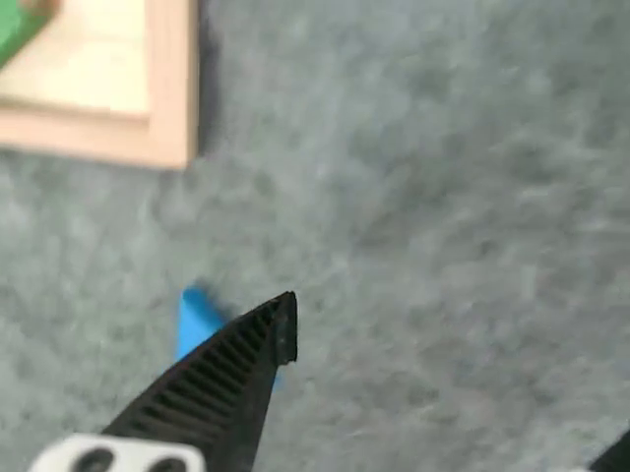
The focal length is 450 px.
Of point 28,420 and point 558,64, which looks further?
point 28,420

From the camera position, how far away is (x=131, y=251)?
15.5cm

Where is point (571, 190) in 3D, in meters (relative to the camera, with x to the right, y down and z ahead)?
(0.083, -0.013, 0.143)

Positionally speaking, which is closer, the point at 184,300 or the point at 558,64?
the point at 558,64

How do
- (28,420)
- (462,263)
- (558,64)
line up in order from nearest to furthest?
(558,64) < (462,263) < (28,420)

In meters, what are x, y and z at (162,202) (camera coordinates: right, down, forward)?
(-0.048, -0.009, 0.147)

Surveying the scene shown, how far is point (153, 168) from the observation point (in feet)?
0.47

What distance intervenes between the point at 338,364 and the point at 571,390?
9.2cm

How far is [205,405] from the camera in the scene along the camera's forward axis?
88mm

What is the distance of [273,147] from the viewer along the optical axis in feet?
0.46

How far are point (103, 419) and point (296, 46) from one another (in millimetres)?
164

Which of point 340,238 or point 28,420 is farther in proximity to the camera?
point 28,420

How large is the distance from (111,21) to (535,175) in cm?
13.5

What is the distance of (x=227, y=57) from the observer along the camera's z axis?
12.9 cm

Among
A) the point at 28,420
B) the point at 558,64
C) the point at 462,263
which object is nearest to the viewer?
the point at 558,64

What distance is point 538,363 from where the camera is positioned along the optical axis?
0.17 metres

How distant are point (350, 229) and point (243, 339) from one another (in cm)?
5.9

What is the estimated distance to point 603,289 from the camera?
15.7cm

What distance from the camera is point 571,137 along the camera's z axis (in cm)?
13.6

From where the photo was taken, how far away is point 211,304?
162mm

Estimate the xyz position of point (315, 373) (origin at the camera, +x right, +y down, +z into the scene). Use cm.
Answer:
(0.2, 5.5, 17.3)

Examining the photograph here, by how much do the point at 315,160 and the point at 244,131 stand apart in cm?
2.4

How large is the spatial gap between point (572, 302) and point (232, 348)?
125 millimetres
